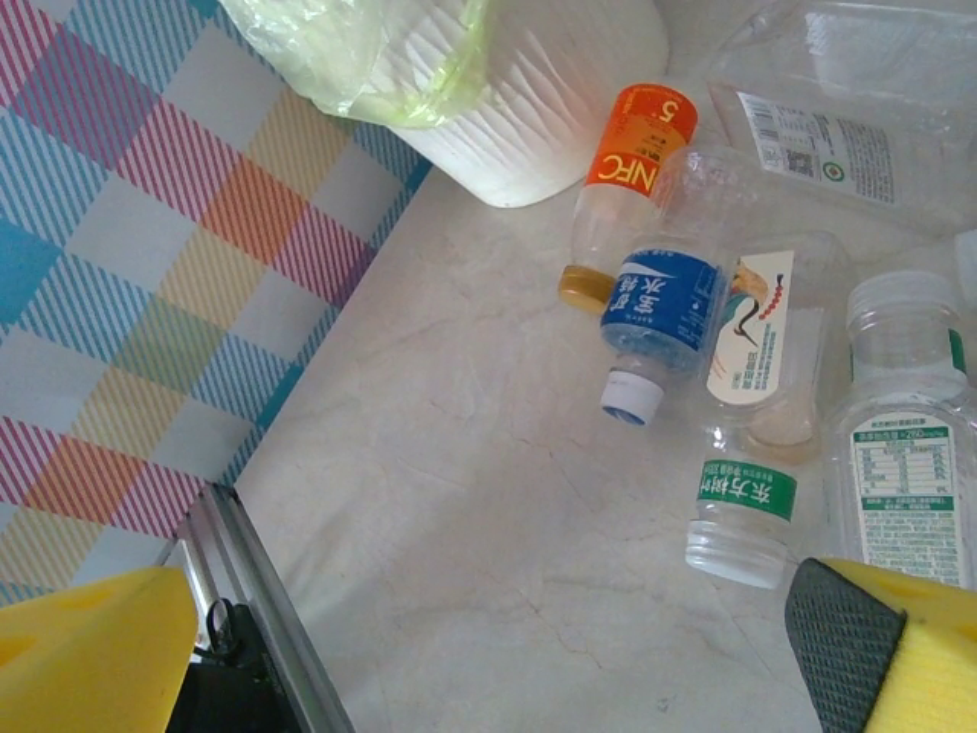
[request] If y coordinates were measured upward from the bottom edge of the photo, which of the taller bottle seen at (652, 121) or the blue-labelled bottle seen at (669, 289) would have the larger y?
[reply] the taller bottle
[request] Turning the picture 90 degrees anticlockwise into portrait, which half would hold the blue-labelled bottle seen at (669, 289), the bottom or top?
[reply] top
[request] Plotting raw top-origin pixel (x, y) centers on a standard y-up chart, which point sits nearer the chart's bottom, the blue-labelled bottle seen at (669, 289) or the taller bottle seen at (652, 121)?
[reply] the taller bottle
